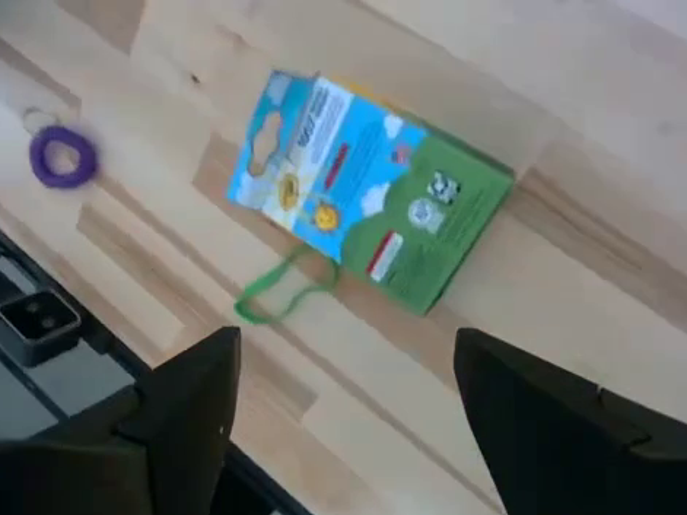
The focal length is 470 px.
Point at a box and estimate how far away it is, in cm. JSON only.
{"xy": [385, 194], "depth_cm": 20.7}
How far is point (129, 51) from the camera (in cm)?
28.2
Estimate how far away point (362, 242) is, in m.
0.217
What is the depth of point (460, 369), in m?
0.102
